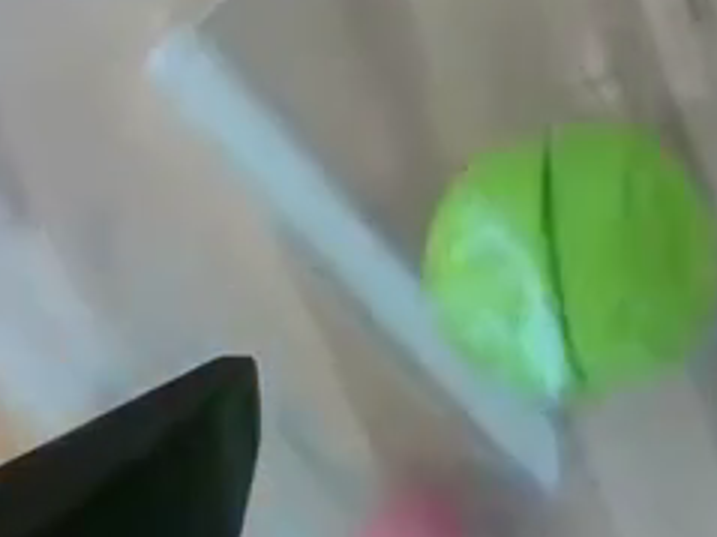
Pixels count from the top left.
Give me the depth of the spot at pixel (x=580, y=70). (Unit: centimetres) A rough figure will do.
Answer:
19
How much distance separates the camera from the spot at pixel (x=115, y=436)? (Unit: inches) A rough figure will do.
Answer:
3
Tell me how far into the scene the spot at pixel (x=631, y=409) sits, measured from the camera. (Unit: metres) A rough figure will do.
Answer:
0.21
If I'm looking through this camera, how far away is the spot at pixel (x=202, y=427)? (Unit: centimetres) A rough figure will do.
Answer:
9
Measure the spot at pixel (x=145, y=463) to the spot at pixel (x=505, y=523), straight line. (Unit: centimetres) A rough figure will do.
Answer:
15
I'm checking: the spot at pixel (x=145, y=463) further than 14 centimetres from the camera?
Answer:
No.
